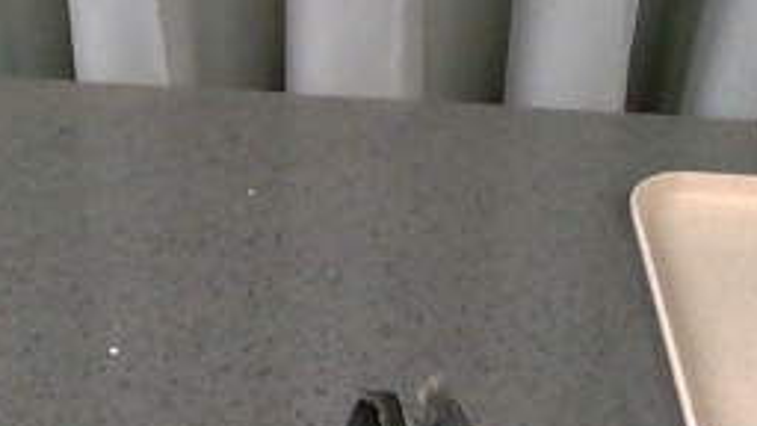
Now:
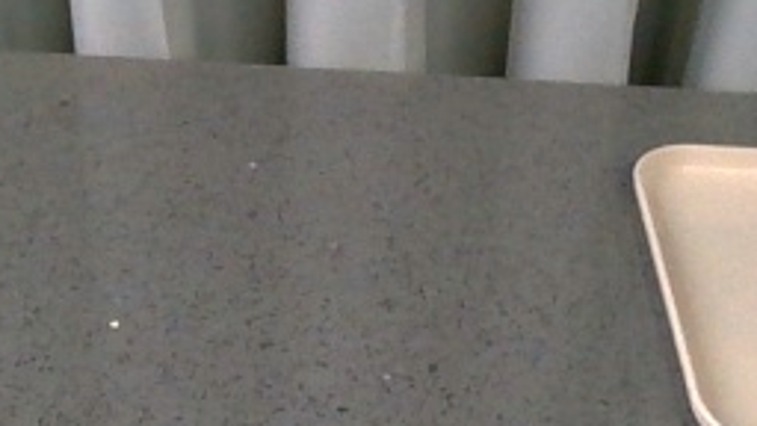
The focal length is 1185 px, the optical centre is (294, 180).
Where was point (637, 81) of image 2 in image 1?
[633, 108]
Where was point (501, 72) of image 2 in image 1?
[498, 99]
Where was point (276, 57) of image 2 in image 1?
[275, 83]
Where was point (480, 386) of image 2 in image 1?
[478, 413]
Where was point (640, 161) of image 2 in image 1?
[636, 188]
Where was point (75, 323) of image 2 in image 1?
[74, 350]
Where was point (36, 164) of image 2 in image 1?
[36, 190]
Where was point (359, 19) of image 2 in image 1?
[358, 44]
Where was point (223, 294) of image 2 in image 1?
[221, 321]
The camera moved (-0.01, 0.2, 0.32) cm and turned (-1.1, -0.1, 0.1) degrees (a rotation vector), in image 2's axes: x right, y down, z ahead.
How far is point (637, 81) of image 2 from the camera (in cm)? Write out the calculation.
Same point in image 1: (633, 108)
Lens distortion: small
Corrected for the turn = (633, 108) rotated by (1.1, 0.1, -0.1) degrees = (636, 84)
Disparity in y = 84 − 81 = 3 px, too small to triangulate
Depth ≈ 72.8 cm
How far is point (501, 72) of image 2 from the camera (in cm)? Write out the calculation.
Same point in image 1: (498, 99)
Lens distortion: small
Corrected for the turn = (498, 99) rotated by (1.1, 0.1, -0.1) degrees = (500, 76)
Disparity in y = 76 − 72 = 4 px, too small to triangulate
Depth ≈ 73.1 cm
